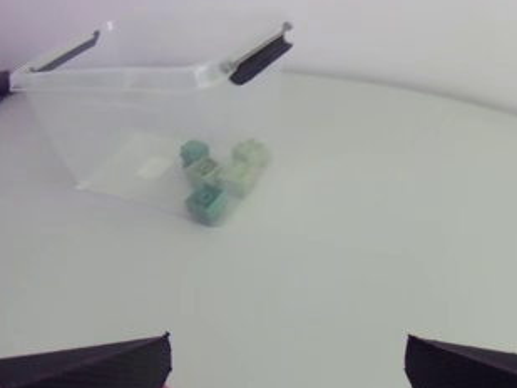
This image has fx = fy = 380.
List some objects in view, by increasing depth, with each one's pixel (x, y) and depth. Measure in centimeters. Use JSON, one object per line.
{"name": "clear plastic storage box", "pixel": [179, 116], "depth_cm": 27.6}
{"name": "green cube", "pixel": [194, 151], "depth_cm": 31.0}
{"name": "green cube", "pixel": [204, 171], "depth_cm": 33.5}
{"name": "green cube", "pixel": [208, 204], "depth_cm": 37.0}
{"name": "green cube", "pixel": [240, 179], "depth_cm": 38.5}
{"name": "green cube", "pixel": [253, 153], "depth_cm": 39.8}

